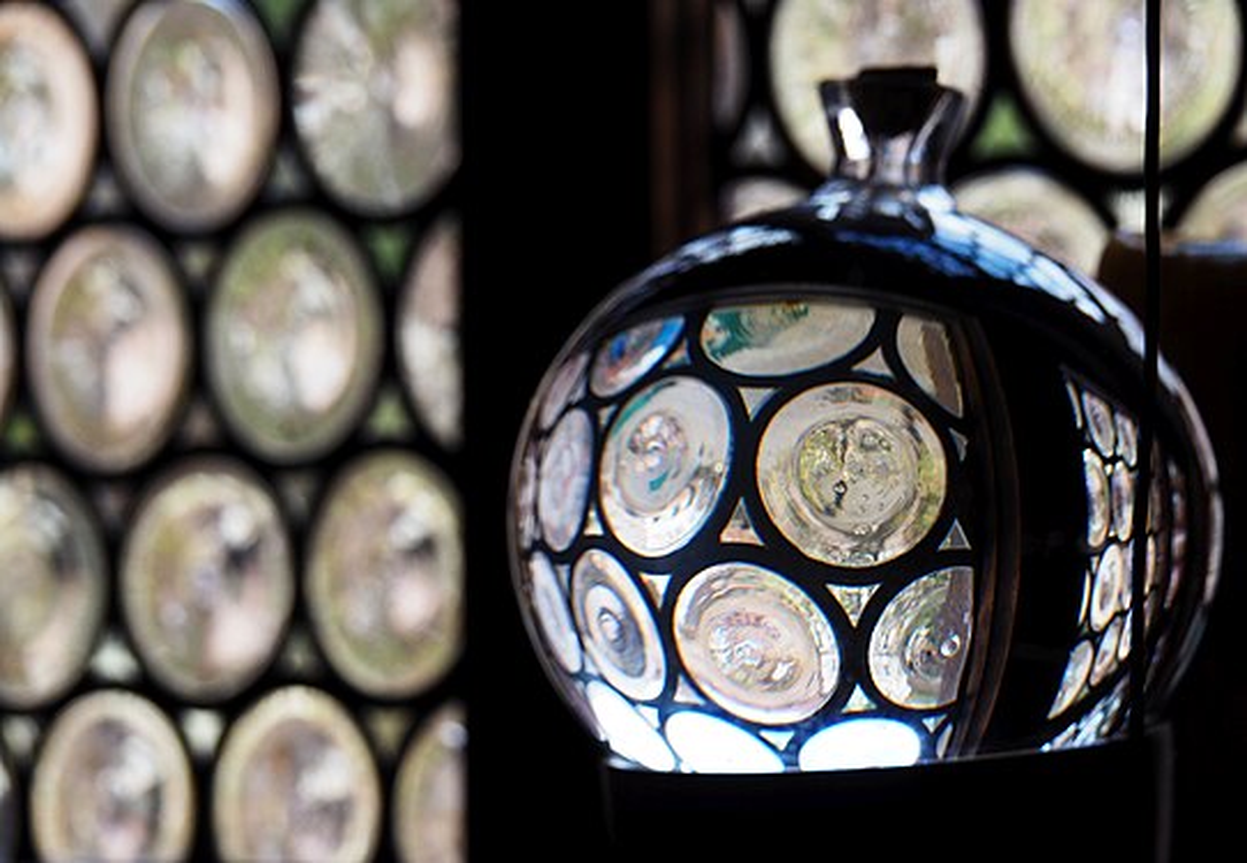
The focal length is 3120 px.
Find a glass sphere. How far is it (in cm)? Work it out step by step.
Location: (861, 484)
Edges: (516, 532), (1206, 443)
Apparent size = √((1206 − 516)² + (532 − 443)²) = 696 px
Physical size ≈ 19.3 cm
Depth = focal length × physical size / apparent size = 3120 × 19.3 / 696 = 86.5 cm
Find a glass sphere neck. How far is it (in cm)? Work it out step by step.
Location: (891, 127)
Edges: (829, 127), (958, 127)
Apparent size = 958 − 829 = 129 px
Physical size ≈ 3.8 cm
Depth = focal length × physical size / apparent size = 3120 × 3.8 / 129 = 91.9 cm
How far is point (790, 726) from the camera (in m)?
0.861
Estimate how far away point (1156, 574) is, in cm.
89.7
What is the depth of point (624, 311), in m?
0.919
